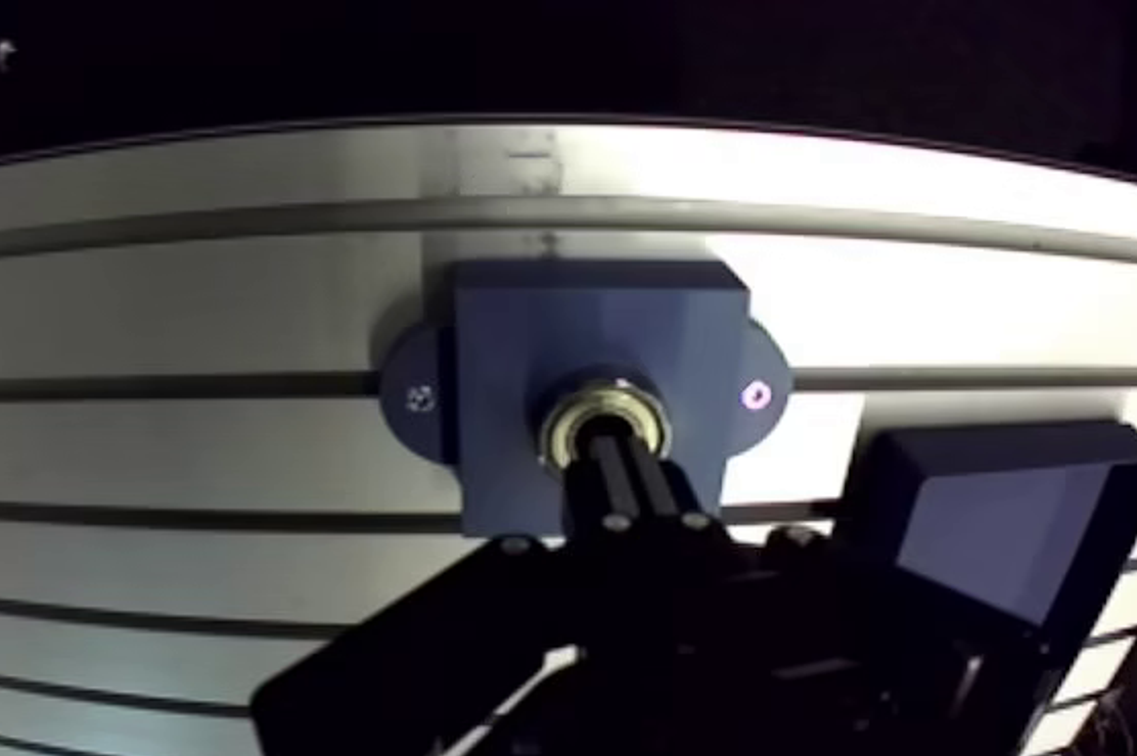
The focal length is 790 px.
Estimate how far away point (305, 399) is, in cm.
22.9
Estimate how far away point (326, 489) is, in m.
0.24
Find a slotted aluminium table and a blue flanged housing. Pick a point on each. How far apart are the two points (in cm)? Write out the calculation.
Slotted aluminium table: pixel (129, 307), depth ≈ 21.5 cm
Blue flanged housing: pixel (589, 317), depth ≈ 19.3 cm
Difference in the image plane ≈ 13.1 cm
Depth difference = 21.5 - 19.3 = 2.2 cm
Total distance = √(difference in the image plane² + depth difference²) = √(13.1² + 2.2²) = 13.3 cm
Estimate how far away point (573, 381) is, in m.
0.20
